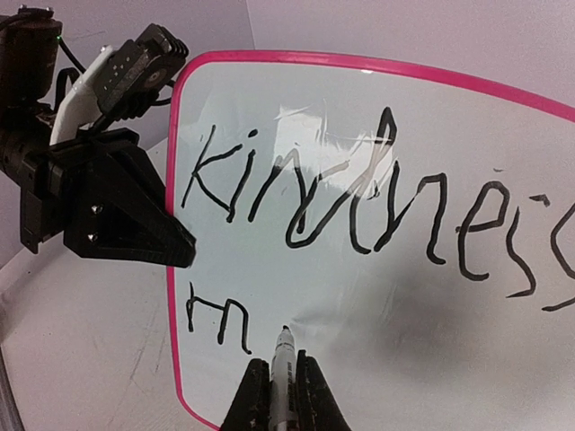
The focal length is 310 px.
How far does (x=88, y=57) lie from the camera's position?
0.412 m

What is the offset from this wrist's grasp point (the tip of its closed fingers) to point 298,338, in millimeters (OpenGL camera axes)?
(8, -15, -66)

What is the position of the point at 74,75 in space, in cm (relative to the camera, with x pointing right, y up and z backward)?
(-12.4, 8.5, -14.5)

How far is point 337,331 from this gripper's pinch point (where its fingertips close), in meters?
0.061

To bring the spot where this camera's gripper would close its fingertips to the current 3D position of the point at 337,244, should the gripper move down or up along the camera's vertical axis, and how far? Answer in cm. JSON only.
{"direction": "up", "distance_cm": 3.8}

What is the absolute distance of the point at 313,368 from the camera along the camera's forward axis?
0.082 m

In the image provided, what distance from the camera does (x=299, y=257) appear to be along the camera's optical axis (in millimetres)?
147

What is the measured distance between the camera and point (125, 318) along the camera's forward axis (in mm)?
330

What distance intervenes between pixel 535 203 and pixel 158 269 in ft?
1.266

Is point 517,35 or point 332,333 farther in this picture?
point 517,35

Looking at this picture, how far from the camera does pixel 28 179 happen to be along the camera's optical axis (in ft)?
0.423

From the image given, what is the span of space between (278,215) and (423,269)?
72 mm

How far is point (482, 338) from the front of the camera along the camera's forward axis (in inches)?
4.63

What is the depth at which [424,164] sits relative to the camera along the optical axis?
0.115 m

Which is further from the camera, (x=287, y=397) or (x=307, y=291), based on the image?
(x=307, y=291)

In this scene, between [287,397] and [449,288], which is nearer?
[287,397]

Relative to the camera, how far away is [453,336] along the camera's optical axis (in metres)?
0.123

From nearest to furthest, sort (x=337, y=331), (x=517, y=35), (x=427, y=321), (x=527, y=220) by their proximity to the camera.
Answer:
1. (x=527, y=220)
2. (x=427, y=321)
3. (x=337, y=331)
4. (x=517, y=35)

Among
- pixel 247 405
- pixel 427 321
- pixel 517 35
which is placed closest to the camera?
pixel 247 405

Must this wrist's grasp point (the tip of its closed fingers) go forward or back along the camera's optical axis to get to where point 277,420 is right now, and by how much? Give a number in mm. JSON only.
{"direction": "back", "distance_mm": 32}

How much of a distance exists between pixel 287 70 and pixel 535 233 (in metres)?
0.130

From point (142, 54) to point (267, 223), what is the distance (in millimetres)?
106

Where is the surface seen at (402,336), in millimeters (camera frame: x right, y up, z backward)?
(59, -58, -134)

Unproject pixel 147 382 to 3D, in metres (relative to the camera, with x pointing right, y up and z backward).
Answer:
(-0.141, -0.177, -0.276)

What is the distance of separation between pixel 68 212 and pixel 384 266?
0.178 metres

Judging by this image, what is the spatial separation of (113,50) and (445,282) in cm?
19.8

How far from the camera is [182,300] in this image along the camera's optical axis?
0.189m
